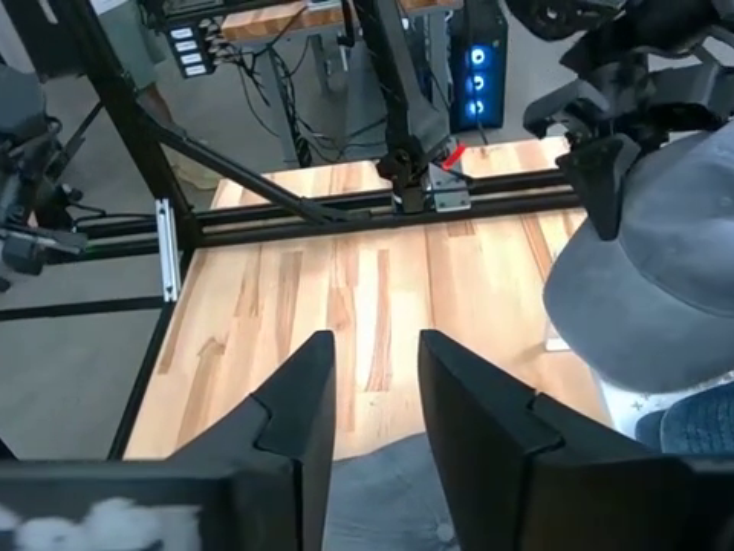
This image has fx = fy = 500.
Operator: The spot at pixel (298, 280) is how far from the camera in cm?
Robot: 72.9 cm
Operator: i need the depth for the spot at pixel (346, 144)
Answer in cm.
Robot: 228.6 cm
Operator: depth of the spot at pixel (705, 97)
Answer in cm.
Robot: 36.6 cm
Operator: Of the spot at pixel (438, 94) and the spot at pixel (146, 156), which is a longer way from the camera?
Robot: The spot at pixel (438, 94)
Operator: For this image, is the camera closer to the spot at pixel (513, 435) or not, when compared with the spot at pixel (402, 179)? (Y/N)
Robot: Y
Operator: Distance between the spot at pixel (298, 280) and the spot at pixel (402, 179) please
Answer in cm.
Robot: 20.9 cm
